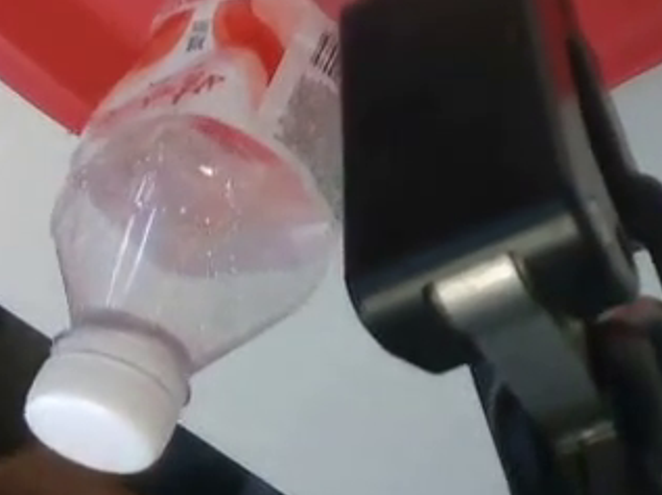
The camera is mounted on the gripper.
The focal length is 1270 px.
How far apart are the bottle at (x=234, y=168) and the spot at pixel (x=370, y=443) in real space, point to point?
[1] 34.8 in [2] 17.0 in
2
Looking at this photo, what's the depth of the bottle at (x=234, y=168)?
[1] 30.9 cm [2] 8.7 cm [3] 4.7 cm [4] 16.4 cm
1
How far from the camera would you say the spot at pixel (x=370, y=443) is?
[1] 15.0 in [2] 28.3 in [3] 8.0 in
2
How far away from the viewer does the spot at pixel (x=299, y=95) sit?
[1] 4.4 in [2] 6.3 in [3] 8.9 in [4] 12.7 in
4
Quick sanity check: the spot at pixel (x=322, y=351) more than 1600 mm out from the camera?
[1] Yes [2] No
2
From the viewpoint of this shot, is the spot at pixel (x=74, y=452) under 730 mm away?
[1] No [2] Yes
2
